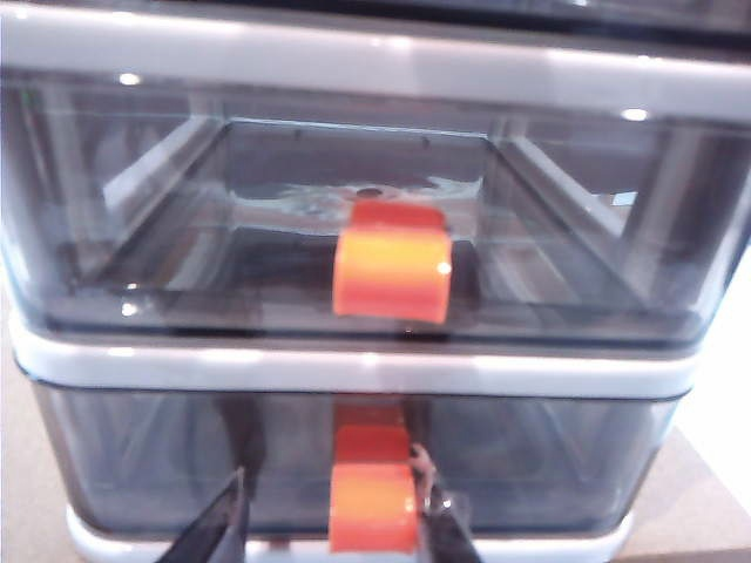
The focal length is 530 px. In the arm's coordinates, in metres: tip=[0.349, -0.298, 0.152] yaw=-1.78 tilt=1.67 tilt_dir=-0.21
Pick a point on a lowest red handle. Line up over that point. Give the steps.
Lowest red handle: at (373, 503)
Spot straight below the gripper: (333, 496)
Error right in the image ≈ 0.006 m
Error up in the image ≈ -0.002 m
Image right, in the arm's axes = (cos(yaw), sin(yaw)) = (cos(-1.78), sin(-1.78)) = (-0.208, -0.978)
Image up, in the arm's axes = (-sin(yaw), cos(yaw)) = (0.978, -0.208)
Move = error right · image right + error up · image up = 0.006 · (-0.208, -0.978) + (-0.002) · (0.978, -0.208) = (-0.003, -0.005) m
Target = tip + move = (0.349, -0.298) + (-0.003, -0.005) = (0.346, -0.303) m
Length of the move = √((-0.003)² + (-0.005)²) = 0.006 m
Already lined up (within 0.02 m)? 0.006 < 0.02, so yes
